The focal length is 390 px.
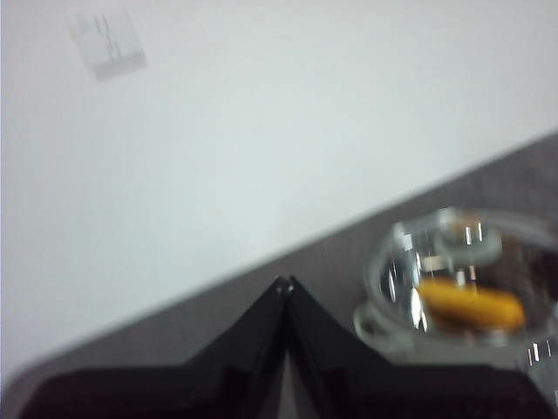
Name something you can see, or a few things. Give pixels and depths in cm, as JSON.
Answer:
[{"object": "pot", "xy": [393, 328], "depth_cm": 42.7}, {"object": "yellow-orange corn", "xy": [471, 303], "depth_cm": 48.0}]

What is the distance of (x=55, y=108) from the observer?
2.064ft

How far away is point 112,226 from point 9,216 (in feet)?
0.52

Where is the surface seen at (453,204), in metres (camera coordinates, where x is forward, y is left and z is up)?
(0.854, -0.362, 0.012)

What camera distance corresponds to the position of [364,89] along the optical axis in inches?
32.21

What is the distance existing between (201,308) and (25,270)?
0.31m

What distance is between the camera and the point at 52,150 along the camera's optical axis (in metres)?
0.65

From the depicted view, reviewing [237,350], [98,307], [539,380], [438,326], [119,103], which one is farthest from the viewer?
[98,307]

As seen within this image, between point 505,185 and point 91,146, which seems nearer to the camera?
point 91,146

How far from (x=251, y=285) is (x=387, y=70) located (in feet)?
1.71

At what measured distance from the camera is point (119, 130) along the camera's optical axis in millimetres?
674

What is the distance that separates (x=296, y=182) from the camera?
0.83 m

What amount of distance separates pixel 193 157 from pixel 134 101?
0.14 m

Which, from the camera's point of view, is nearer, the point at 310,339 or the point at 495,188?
the point at 310,339

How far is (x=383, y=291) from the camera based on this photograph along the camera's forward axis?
0.49m

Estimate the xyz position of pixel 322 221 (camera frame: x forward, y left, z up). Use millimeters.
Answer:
(896, -83, -25)

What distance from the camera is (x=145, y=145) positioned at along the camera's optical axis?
69.8 centimetres

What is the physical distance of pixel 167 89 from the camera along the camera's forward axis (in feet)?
2.23
